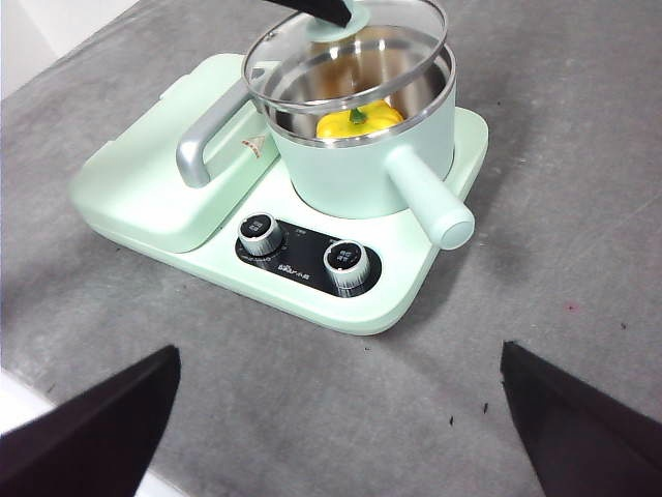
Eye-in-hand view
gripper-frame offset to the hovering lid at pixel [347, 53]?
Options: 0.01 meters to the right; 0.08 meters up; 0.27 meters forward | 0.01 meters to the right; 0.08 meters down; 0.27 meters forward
0.01 meters to the right; 0.08 meters up; 0.27 meters forward

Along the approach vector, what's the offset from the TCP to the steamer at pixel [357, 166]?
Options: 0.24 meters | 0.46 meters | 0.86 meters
0.24 meters

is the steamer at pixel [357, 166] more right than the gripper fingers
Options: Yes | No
Yes

